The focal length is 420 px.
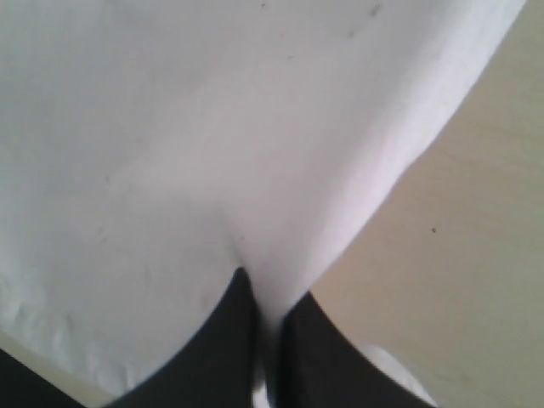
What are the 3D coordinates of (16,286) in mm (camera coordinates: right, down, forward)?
(-155, 61, 259)

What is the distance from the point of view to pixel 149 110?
213 mm

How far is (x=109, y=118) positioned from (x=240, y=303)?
6.38 inches

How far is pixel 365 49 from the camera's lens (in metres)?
0.17

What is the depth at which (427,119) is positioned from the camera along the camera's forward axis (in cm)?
17.0

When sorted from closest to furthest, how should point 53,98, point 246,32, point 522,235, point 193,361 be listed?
point 193,361, point 522,235, point 246,32, point 53,98

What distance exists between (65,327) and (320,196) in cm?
17.5

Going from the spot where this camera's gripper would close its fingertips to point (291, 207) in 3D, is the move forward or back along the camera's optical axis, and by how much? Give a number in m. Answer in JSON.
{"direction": "forward", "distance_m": 0.072}

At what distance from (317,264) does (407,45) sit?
0.331ft

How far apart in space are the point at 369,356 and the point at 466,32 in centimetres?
14.0

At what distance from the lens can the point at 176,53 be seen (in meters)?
0.20

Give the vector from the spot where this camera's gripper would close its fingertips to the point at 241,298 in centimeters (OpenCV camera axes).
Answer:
(-0.6, -0.6, -2.4)

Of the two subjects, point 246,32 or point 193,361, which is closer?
point 193,361

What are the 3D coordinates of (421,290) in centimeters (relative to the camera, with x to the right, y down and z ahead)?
(6.3, 4.3, 17.6)

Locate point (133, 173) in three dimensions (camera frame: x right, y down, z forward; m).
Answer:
(-0.072, -0.007, 0.220)

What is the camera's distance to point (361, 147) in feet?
0.59

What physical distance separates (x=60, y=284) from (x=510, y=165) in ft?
0.78

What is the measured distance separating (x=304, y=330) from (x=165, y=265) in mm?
150

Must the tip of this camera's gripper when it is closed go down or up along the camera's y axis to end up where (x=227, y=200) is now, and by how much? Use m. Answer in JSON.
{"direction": "up", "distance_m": 0.026}

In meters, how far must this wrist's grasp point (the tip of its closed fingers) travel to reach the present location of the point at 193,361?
0.05

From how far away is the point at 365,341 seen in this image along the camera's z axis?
0.616 feet

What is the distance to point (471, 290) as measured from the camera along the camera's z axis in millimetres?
170

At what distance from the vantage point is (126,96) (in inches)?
8.54

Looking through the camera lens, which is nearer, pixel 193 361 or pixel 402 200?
pixel 193 361

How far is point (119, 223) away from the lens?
226mm

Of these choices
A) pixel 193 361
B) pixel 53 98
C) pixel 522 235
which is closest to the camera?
pixel 193 361
